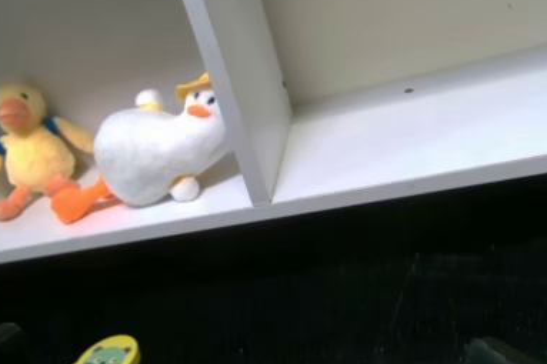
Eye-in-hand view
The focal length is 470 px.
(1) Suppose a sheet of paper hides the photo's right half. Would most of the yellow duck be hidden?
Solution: no
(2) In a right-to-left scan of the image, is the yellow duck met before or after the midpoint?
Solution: after
